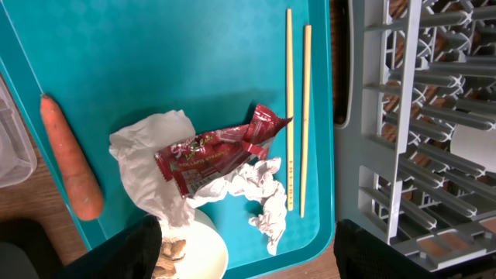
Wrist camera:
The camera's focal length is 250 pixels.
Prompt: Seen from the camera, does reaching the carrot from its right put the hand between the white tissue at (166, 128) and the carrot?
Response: yes

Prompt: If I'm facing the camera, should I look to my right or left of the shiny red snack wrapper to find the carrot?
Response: right

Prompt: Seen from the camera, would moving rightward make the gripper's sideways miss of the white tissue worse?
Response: yes

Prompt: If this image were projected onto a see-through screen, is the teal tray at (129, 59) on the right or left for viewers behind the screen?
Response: right

